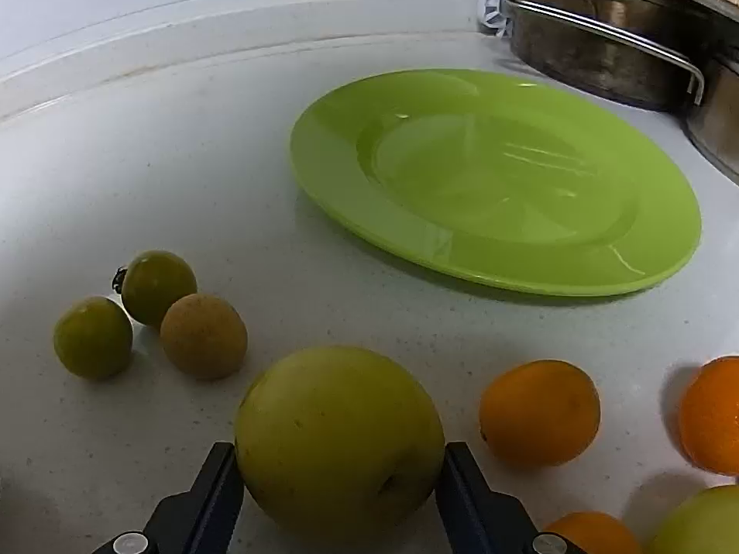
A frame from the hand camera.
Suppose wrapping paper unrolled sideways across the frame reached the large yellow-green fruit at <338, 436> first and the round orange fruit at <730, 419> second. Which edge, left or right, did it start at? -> Left.
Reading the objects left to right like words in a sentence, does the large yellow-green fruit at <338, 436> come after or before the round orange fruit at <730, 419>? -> Before.
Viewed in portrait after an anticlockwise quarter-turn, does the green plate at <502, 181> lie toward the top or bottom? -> Top.
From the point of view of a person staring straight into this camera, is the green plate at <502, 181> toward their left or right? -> Left.
